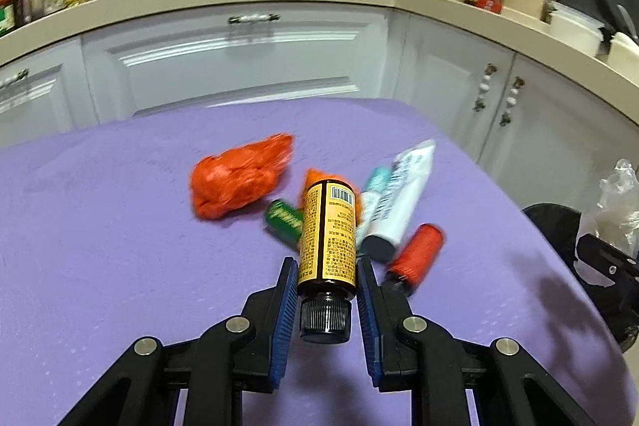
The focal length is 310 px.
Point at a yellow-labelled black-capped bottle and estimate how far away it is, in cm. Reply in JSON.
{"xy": [325, 286], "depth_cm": 11.0}
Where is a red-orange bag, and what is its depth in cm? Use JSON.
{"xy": [226, 181], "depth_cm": 21.3}
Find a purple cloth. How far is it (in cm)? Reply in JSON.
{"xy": [69, 246], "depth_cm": 18.2}
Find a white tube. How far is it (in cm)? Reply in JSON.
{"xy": [394, 210], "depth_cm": 21.2}
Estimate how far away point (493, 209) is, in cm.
27.1
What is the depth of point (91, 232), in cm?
19.8
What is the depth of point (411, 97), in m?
0.82
